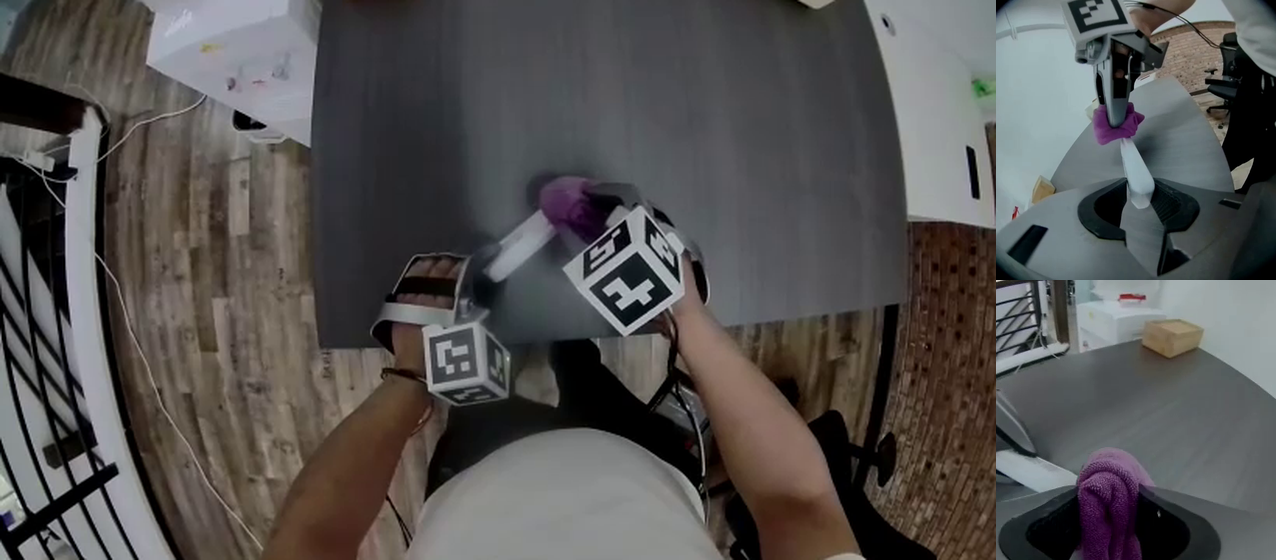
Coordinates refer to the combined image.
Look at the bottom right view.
- Of point (1230,432) and the remote at (1034,471), which sits deeper in the scene?
- point (1230,432)
- In this picture, how far from the camera is the bunched cloth at (1109,523) in centimetres?
- 8.8 centimeters
- Estimate depth: point (1241,449). Use centimetres.
- 26.4 centimeters
- Has point (1064,464) got more than 10 centimeters of space between it and the camera? (Y/N)
- Y
- 16 centimeters: is point (1158,508) farther than that from the camera? (Y/N)
- N
- What depth would a depth sensor at the camera report for point (1125,300) in centimetres?
- 45.5 centimeters
